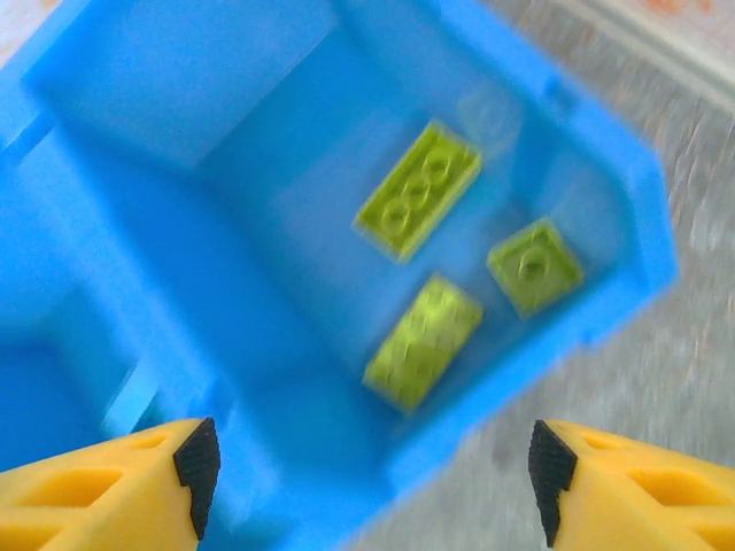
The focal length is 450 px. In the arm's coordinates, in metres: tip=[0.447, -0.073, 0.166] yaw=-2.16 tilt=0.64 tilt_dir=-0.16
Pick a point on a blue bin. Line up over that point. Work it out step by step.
Blue bin: pixel (198, 148)
Going straight down, the gripper lands at: (454, 372)
Offset right in the picture ≈ -0.150 m
Offset up in the picture ≈ 0.132 m
Picture right, in the arm's axes = (cos(yaw), sin(yaw)) = (cos(-2.16), sin(-2.16)) = (-0.556, -0.831)
Picture up, in the arm's axes = (-sin(yaw), cos(yaw)) = (0.831, -0.556)
Move = offset right · picture right + offset up · picture up = -0.150 · (-0.556, -0.831) + 0.132 · (0.831, -0.556) = (0.193, 0.051) m
New position = tip + move = (0.447, -0.073) + (0.193, 0.051) = (0.640, -0.022) m
Distance to move = √(0.193² + 0.051²) = 0.200 m
Lined up already (within 0.02 m)? 0.200 ≥ 0.02, so no
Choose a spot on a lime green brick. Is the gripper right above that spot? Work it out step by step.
Lime green brick: pixel (440, 165)
Going straight down, the gripper lands at: (454, 372)
Offset right in the picture ≈ -0.003 m
Offset up in the picture ≈ 0.106 m
Picture right, in the arm's axes = (cos(yaw), sin(yaw)) = (cos(-2.16), sin(-2.16)) = (-0.556, -0.831)
Picture up, in the arm's axes = (-sin(yaw), cos(yaw)) = (0.831, -0.556)
Move = offset right · picture right + offset up · picture up = -0.003 · (-0.556, -0.831) + 0.106 · (0.831, -0.556) = (0.090, -0.056) m
New position = tip + move = (0.447, -0.073) + (0.090, -0.056) = (0.537, -0.129) m
Distance to move = √(0.090² + (-0.056)²) = 0.106 m
Lined up (within 0.02 m)? 0.106 ≥ 0.02, so no
